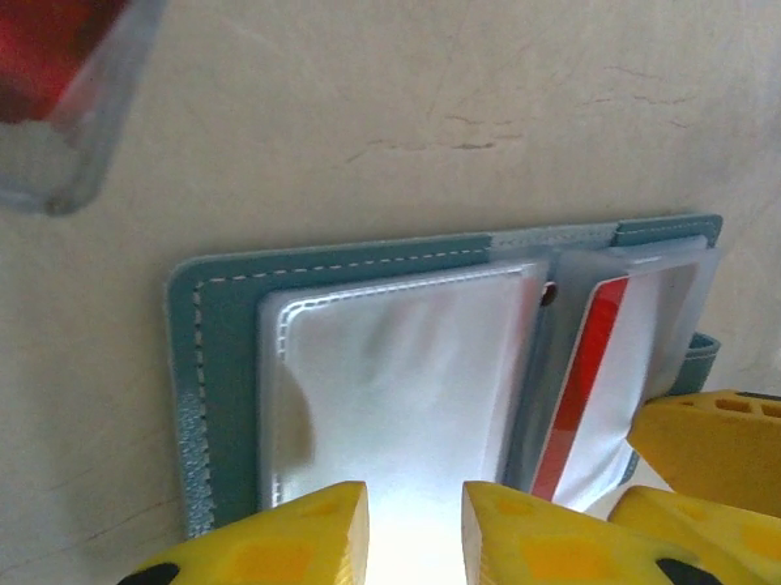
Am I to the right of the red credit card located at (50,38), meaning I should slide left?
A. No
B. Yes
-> B
